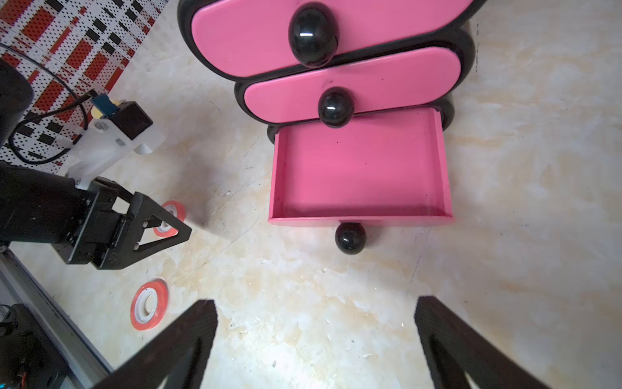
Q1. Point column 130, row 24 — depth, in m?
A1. Estimated at 0.584 meters.

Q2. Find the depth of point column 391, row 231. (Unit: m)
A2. 0.230 meters.

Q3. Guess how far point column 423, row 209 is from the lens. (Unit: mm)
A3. It's 224 millimeters away.

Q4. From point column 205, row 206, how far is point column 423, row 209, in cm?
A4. Somewhere around 28.9 centimeters.

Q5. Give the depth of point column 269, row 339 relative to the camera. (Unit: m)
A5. Close to 0.232 meters.

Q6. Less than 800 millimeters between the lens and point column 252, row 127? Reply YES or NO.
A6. YES

